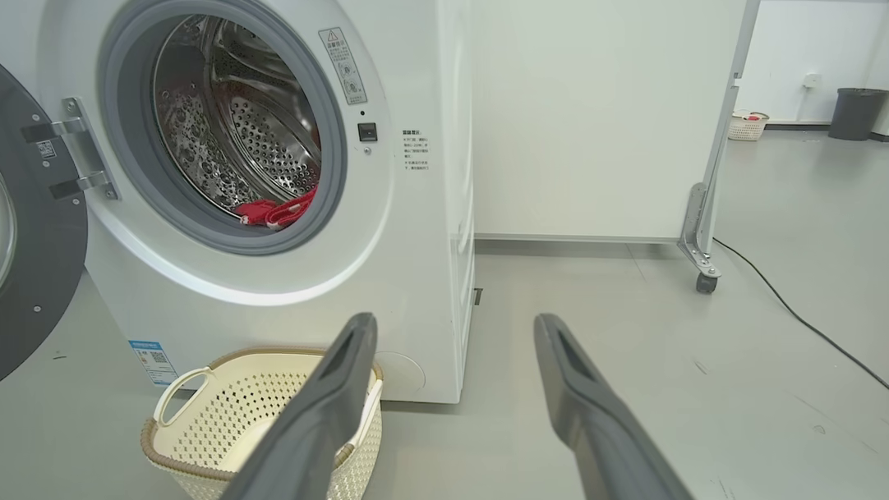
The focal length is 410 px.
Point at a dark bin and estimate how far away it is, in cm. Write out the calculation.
Location: (857, 112)
Edge pixels: (835, 108), (877, 118)
Apparent size = √((877 − 835)² + (118 − 108)²) = 43 px
Actual size ≈ 22.6 cm
Distance = focal length × actual size / apparent size = 410 × 22.6 / 43 = 215.5 cm
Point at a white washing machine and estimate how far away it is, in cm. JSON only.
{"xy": [407, 265], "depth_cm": 52.7}
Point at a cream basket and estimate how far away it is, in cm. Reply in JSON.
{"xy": [241, 425], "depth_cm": 63.7}
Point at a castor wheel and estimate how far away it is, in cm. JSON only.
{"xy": [706, 282], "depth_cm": 94.7}
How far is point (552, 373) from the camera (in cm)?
9.1
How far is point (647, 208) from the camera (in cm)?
103.2
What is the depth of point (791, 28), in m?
2.30
